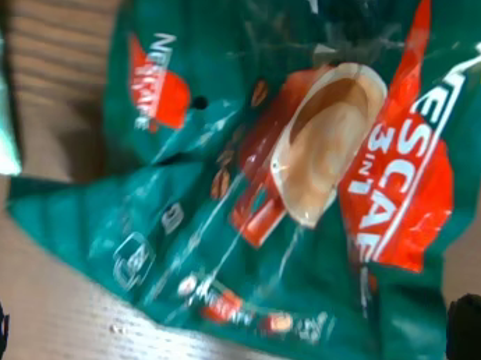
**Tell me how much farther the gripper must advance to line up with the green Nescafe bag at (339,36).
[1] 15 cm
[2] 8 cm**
2

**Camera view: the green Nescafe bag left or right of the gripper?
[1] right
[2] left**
1

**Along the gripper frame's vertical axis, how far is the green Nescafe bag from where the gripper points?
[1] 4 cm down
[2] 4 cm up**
2

